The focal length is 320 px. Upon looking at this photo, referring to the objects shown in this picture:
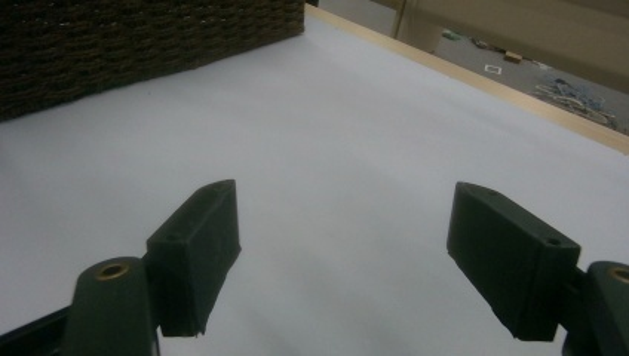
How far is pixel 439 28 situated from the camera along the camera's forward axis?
6.634ft

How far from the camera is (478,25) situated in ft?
4.83

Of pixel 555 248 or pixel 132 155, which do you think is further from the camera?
pixel 132 155

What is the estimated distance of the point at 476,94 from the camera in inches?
15.45

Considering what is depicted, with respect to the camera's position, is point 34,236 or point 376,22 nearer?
point 34,236

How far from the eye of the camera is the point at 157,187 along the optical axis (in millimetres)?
242

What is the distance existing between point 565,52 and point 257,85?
1.50 metres

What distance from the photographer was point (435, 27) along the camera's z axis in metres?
1.96

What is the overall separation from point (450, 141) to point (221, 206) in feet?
0.93

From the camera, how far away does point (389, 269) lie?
212 millimetres

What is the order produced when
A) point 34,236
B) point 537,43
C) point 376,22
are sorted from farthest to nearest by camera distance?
point 376,22 > point 537,43 > point 34,236

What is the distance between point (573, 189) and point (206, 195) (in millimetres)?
325

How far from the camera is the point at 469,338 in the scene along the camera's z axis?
7.22 inches

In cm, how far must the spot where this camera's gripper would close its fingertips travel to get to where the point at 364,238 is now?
12.3

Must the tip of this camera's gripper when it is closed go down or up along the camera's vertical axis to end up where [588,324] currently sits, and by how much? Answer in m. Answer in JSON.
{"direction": "down", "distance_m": 0.021}

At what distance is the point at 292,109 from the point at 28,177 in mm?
225

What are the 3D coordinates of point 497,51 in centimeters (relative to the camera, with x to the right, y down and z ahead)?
(125.3, -87.1, 217.2)

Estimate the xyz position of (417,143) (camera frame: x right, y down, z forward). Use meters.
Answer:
(0.101, -0.035, 0.311)

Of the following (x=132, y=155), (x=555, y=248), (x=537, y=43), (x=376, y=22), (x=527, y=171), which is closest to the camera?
(x=555, y=248)

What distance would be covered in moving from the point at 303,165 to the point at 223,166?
0.07 m

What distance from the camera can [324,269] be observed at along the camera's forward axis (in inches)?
8.18

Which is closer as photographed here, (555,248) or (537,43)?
(555,248)

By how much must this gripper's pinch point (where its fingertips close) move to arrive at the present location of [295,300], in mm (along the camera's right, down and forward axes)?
(-19, 64, 79)

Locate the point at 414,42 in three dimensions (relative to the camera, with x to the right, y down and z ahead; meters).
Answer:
(0.593, -0.802, 1.876)

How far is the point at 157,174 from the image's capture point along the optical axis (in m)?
0.25

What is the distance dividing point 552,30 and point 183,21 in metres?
1.52

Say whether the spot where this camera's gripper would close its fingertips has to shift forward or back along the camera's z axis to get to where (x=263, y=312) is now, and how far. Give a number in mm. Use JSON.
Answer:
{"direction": "forward", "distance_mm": 73}
